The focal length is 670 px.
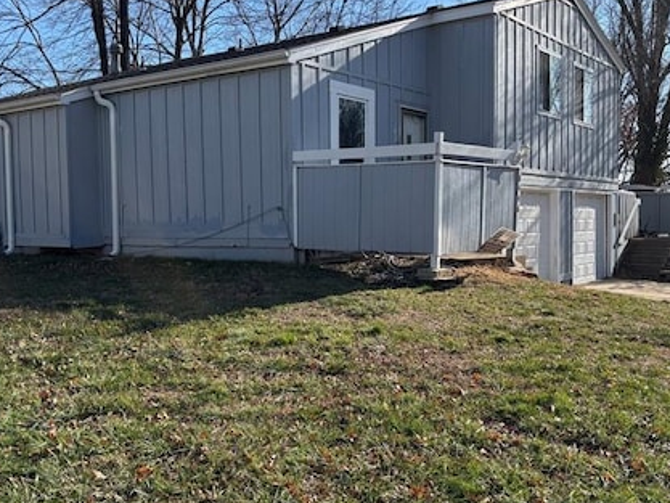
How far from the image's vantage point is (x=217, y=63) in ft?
32.2

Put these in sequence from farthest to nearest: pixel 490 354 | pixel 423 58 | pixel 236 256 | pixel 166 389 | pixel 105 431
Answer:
pixel 423 58 > pixel 236 256 > pixel 490 354 > pixel 166 389 > pixel 105 431

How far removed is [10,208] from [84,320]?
7099 mm

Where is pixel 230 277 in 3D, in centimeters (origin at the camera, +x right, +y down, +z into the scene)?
(-134, 33, 861)

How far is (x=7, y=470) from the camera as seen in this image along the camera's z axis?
3.25 metres

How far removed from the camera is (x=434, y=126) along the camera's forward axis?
12.5 metres

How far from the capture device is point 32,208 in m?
11.9

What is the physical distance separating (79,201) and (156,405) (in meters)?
8.06

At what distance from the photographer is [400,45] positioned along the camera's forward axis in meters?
11.6

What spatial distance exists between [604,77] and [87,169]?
11.9 m

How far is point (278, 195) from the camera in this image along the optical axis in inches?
376

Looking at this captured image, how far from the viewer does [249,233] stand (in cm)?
996

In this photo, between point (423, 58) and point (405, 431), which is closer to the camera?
point (405, 431)

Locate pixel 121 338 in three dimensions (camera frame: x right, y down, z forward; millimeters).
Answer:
(-1809, 735, 5627)

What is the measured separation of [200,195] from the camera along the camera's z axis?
34.3 ft

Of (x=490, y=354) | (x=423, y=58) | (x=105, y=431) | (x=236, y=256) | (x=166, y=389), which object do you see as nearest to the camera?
(x=105, y=431)

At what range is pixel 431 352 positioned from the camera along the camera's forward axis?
214 inches

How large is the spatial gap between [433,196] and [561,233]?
683cm

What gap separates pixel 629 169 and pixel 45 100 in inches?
879

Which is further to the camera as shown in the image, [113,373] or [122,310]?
[122,310]

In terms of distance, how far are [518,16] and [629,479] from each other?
10548mm

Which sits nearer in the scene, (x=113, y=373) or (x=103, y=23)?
(x=113, y=373)

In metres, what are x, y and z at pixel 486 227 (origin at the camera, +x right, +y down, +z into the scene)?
(1.99, -0.32, 8.99)
